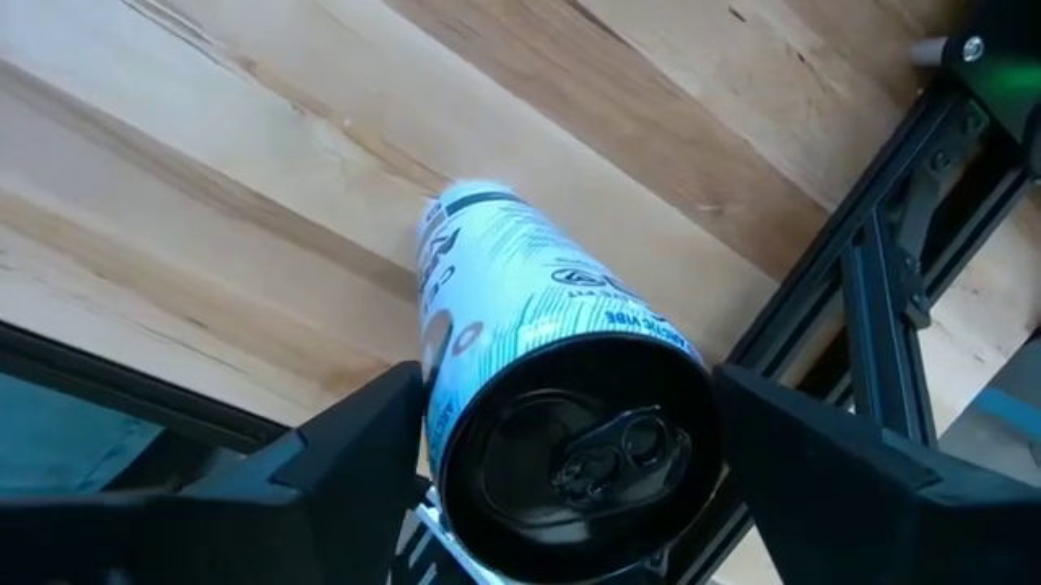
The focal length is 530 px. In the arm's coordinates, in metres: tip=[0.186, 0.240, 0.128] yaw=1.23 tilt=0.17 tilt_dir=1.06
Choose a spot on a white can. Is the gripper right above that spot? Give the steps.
White can: pixel (545, 382)
Spot straight below the gripper: (582, 383)
Offset right in the image: about -0.010 m
Offset up in the image: about 0.009 m
Image right, in the arm's axes = (cos(yaw), sin(yaw)) = (cos(1.23), sin(1.23)) = (0.334, 0.942)
Image up, in the arm's axes = (-sin(yaw), cos(yaw)) = (-0.942, 0.334)
Move = offset right * image right + offset up * image up = -0.010 * (0.334, 0.942) + 0.009 * (-0.942, 0.334) = (-0.012, -0.006) m
New position = tip + move = (0.186, 0.240) + (-0.012, -0.006) = (0.174, 0.234) m
Length of the move = sqrt((-0.012)^2 + (-0.006)^2) = 0.013 m
Lined up (within 0.02 m)? 0.013 < 0.02, so yes
